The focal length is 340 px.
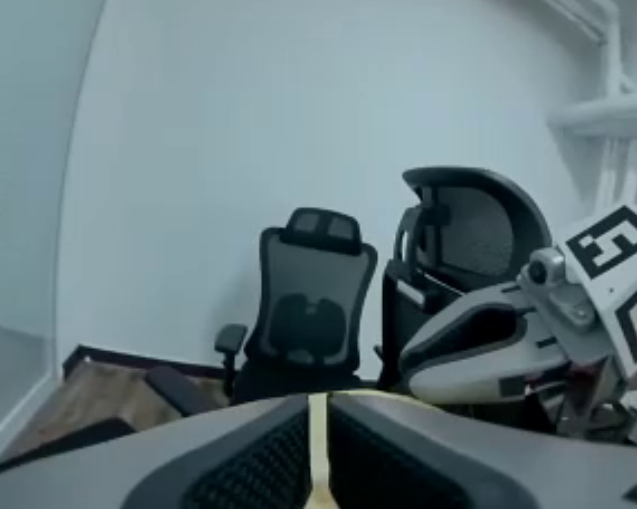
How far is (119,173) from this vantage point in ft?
4.80

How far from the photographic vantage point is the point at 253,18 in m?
1.54

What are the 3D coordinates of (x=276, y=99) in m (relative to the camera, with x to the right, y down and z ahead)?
(-0.219, -0.807, 1.638)

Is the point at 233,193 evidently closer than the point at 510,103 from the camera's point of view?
Yes

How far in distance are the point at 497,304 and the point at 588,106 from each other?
2.42 meters

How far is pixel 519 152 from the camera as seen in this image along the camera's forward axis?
6.703 feet

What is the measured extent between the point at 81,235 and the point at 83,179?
10.74 inches

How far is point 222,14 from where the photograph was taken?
4.909ft

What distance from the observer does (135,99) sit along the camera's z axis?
56.46 inches

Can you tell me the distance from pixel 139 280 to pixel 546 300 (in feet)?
5.75

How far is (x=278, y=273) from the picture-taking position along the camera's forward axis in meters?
1.43

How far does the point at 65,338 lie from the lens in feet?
4.88

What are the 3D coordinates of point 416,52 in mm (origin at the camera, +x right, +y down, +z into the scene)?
(595, -1203, 1780)

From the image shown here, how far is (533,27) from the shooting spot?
192.8 cm

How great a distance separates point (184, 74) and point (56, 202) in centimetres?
86.7

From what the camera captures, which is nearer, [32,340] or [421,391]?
[421,391]

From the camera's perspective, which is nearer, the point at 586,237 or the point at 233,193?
the point at 586,237

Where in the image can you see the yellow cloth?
(318, 501)
